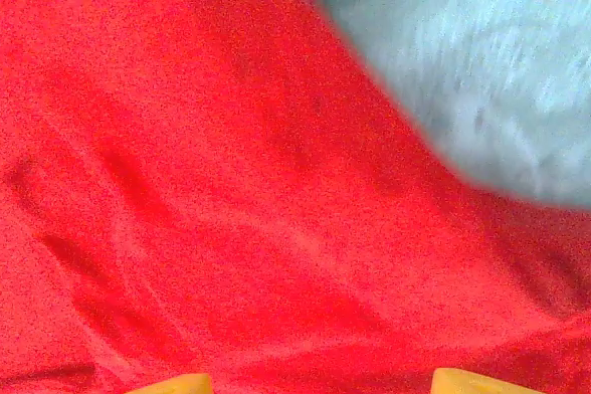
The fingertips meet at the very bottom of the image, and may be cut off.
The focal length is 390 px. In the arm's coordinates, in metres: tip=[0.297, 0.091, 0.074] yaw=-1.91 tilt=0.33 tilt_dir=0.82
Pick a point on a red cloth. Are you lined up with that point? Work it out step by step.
Red cloth: at (221, 208)
Where the gripper would land: (369, 285)
Error right in the image: about -0.059 m
Error up in the image: about 0.028 m
Image right, in the arm's axes = (cos(yaw), sin(yaw)) = (cos(-1.91), sin(-1.91)) = (-0.333, -0.943)
Image up, in the arm's axes = (-sin(yaw), cos(yaw)) = (0.943, -0.333)
Move = error right * image right + error up * image up = -0.059 * (-0.333, -0.943) + 0.028 * (0.943, -0.333) = (0.046, 0.046) m
Target = tip + move = (0.297, 0.091) + (0.046, 0.046) = (0.343, 0.137) m
Length of the move = sqrt(0.046^2 + 0.046^2) = 0.065 m
Lined up (within 0.02 m)? 0.065 >= 0.02, so no
